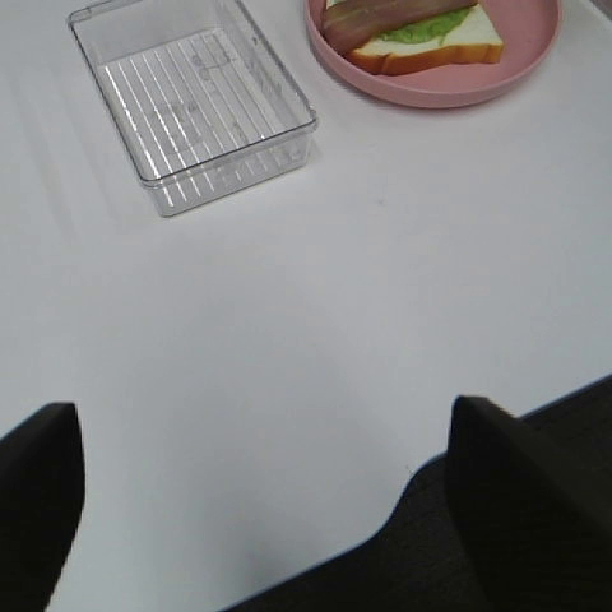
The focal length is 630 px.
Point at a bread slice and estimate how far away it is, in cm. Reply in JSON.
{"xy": [473, 43], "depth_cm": 50.8}
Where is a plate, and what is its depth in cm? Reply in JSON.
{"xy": [527, 24], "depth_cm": 53.3}
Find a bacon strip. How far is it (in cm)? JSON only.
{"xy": [351, 22], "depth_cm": 51.2}
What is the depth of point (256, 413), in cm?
38.9
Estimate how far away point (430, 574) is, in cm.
104.3
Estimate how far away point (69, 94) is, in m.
0.524
